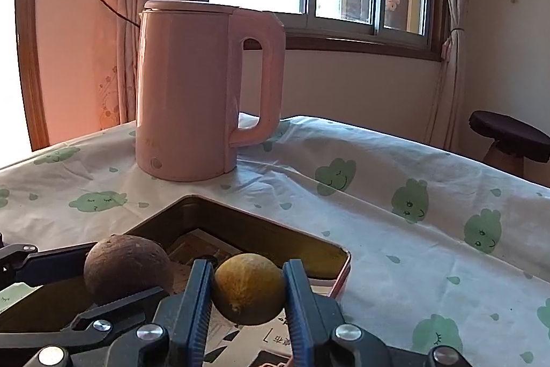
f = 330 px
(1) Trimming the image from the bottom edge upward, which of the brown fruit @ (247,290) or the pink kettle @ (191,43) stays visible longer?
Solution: the pink kettle
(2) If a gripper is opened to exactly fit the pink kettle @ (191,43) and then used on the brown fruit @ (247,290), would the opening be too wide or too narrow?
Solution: too wide
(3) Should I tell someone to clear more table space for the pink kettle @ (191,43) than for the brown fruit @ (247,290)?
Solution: yes
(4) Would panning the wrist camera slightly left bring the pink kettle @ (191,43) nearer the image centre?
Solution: yes
